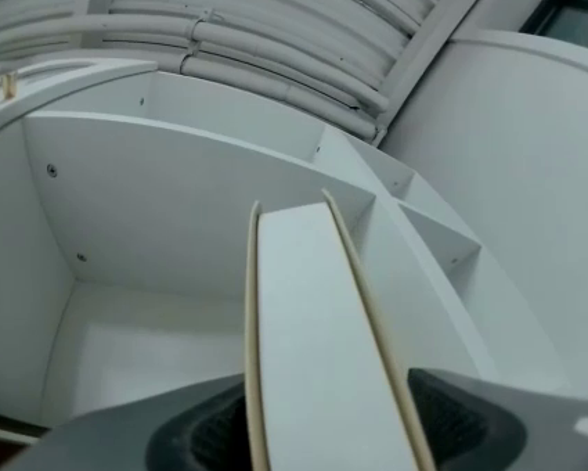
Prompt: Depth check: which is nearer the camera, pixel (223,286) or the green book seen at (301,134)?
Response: not in view

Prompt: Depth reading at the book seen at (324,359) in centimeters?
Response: 5.9 cm

